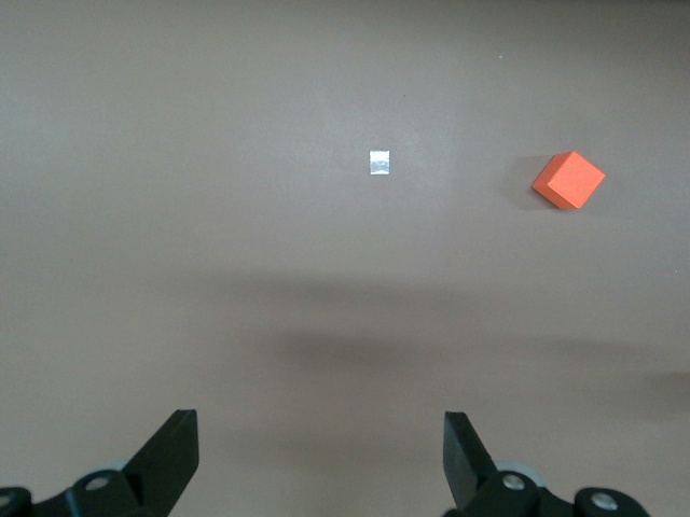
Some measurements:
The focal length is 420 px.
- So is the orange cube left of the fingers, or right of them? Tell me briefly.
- Right, I think.
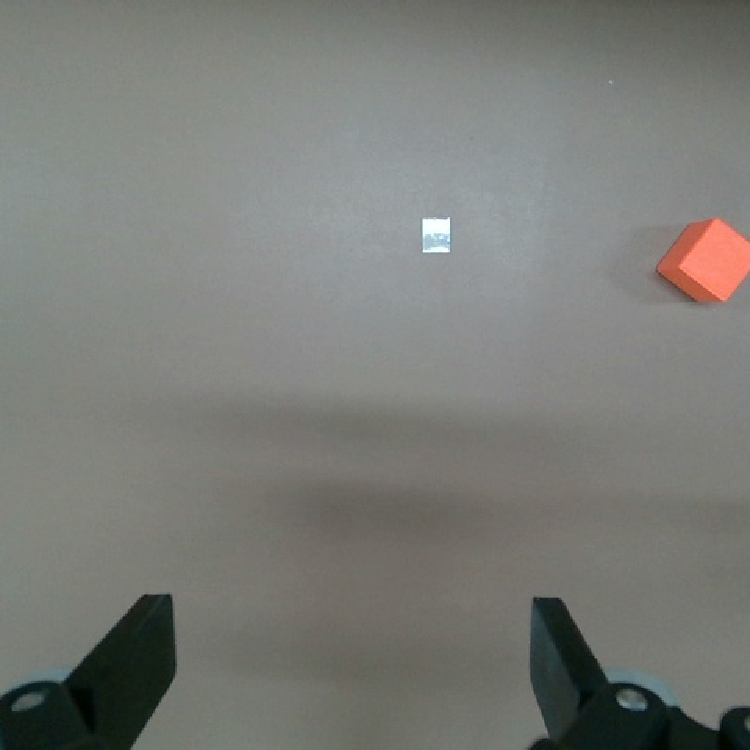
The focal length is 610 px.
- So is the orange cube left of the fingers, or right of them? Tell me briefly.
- Right, I think.
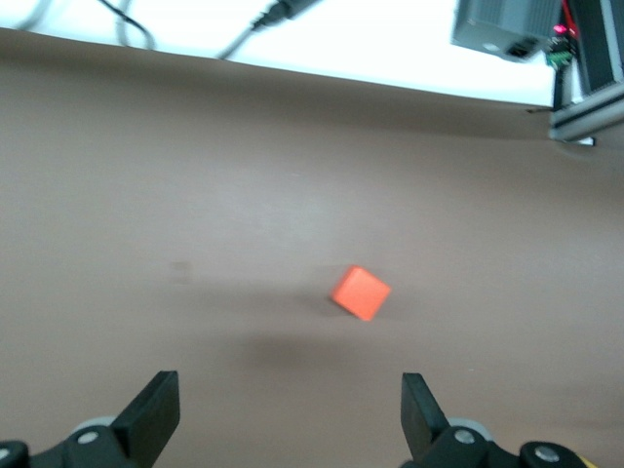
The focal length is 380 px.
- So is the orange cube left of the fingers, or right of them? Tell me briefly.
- Right, I think.
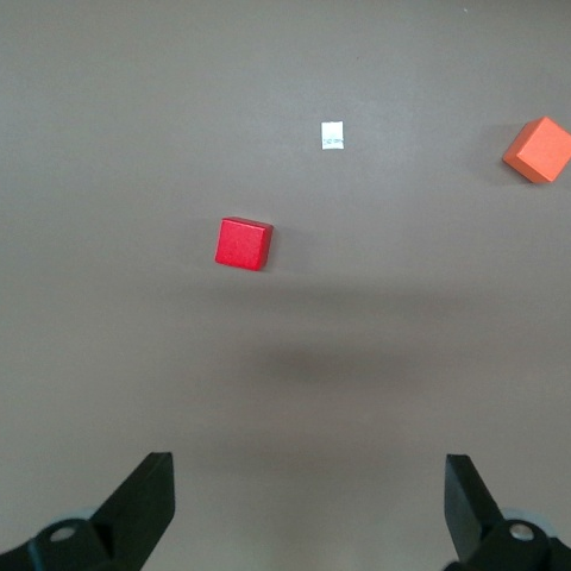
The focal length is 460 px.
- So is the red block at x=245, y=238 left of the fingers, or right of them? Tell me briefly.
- Left, I think.
